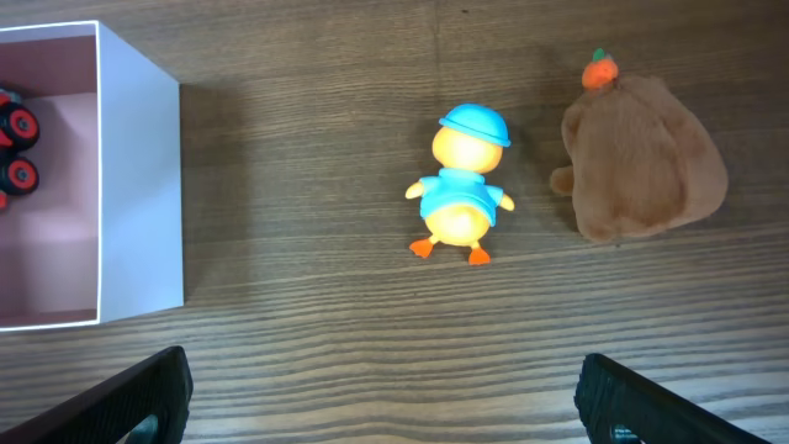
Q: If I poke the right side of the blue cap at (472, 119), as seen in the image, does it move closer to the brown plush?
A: no
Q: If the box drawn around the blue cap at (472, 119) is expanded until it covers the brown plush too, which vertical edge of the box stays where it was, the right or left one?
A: left
